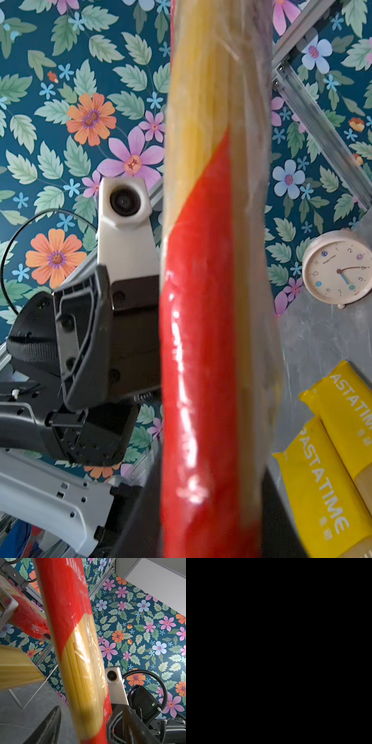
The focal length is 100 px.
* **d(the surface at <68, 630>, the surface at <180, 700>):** 834 mm
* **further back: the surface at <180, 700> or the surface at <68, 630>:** the surface at <180, 700>
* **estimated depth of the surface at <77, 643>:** 79 mm
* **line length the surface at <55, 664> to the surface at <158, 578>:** 990 mm
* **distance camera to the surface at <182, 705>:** 622 mm
